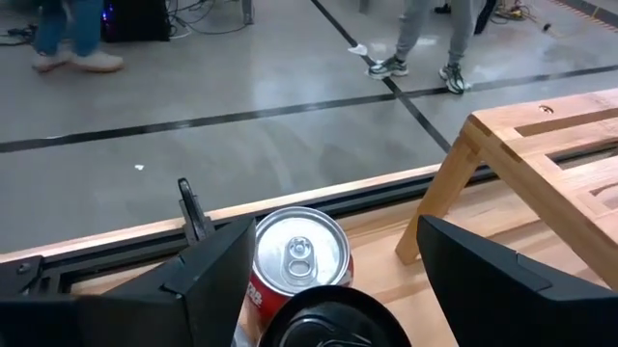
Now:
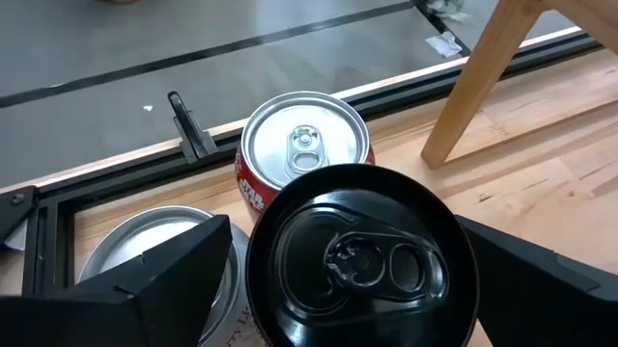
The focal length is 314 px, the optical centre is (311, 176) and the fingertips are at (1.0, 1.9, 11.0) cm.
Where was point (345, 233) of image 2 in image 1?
[327, 340]
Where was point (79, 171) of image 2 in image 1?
[83, 242]
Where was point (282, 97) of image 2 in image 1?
[283, 210]
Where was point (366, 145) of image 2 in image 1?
[347, 256]
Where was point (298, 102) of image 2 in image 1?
[296, 215]
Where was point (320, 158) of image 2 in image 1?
[310, 266]
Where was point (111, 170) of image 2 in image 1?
[115, 245]
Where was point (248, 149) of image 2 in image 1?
[253, 254]
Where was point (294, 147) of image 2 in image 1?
[290, 255]
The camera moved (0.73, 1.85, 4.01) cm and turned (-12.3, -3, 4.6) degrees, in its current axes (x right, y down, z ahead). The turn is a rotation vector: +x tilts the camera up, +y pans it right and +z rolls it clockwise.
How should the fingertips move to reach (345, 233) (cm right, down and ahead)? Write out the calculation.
Same point in image 1: (327, 340)
Lens distortion: small, but the shift is too small to rely on once the turn is undone
Depth by eye ≈ 8.3 cm
Right of the camera = (x - centre x) * depth / focal length = (345 - 311) * 8.3 / 314 = 0.9 cm
Down from the camera = (y - centre y) * depth / focal length = (233 - 176) * 8.3 / 314 = 1.5 cm
Offset = (right, down, depth) - fingertips = (0.9, 1.5, 8.3) - (1.0, 1.9, 11.0) = (-0.1, -0.4, -2.7) cm
Between the fingers? maybe
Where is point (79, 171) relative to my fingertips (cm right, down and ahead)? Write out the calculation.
Same point in image 1: (83, 242)
Lens distortion: small
Without the rotation = (83, 242) rotated by (12.3, 3, -4.6) degrees = (116, 189)
Parallax in x = 116 - 79 = 37 px
Pixels from centre = 116 - 311 = -195 px
Depth = (focal length * move right - pixels from centre * move ahead) / parallax = (314 * 0.73 - (-195) * 4.01) / 37 = (229.22 - (-781.95)) / 37 = 1011.17 / 37 = 27.3 cm
Right of the camera ≈ -20.4 cm
Down from the camera ≈ -0.4 cm
Offset = (right, down, depth) - fingertips = (-20.4, -0.4, 27.3) - (1.0, 1.9, 11.0) = (-21.4, -2.3, 16.3) cm
Between the fingers? no
